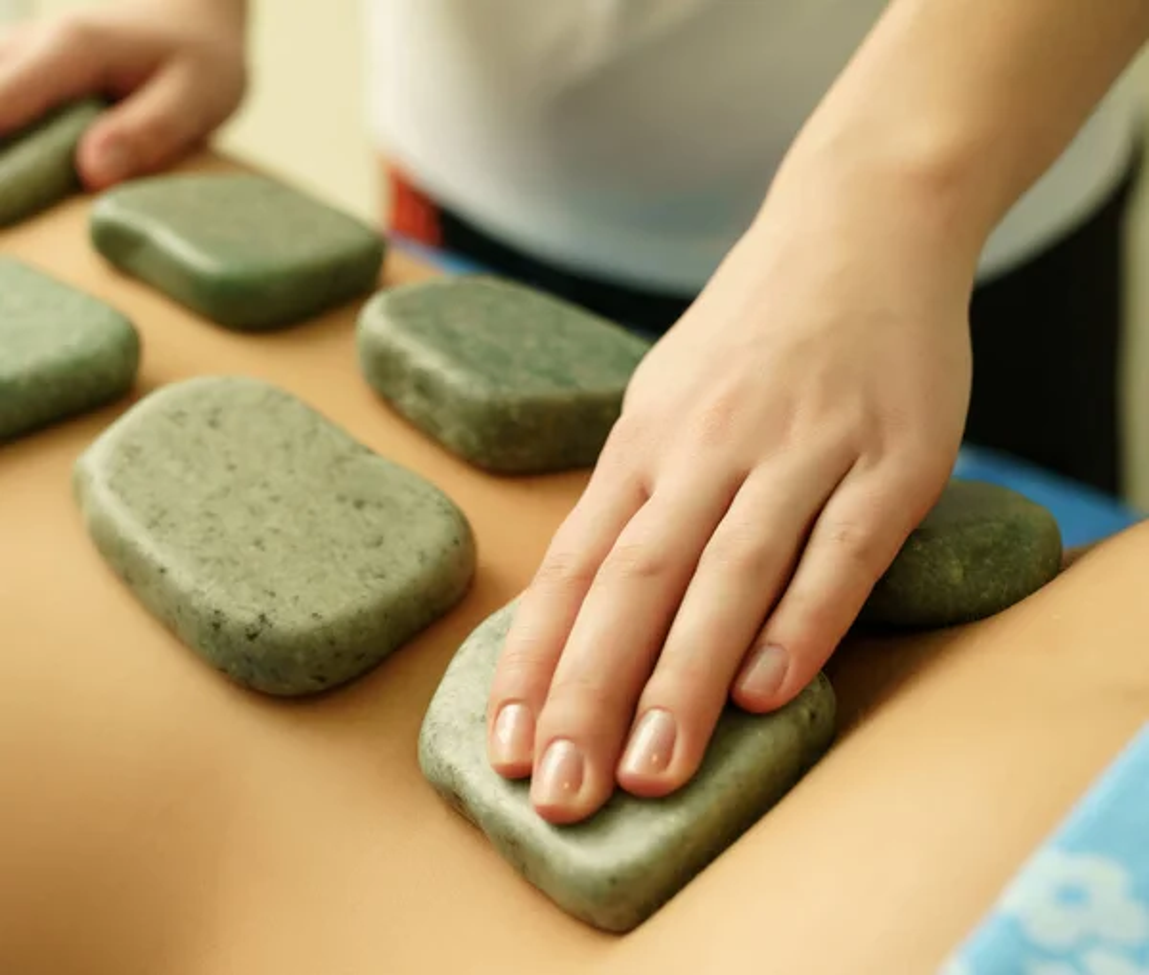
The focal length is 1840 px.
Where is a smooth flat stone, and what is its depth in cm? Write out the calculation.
Location: (627, 826)
Opposite edges: (431, 784), (772, 803)
Apparent size = sqrt((772 - 431)^2 + (803 - 784)^2) = 342 px
Real size: about 7.3 cm
Distance from the camera = focal length * real size / apparent size = 1840 * 7.3 / 342 = 39.3 cm
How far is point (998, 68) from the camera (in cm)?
45.9
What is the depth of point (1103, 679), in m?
0.38
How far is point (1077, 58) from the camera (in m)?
0.47
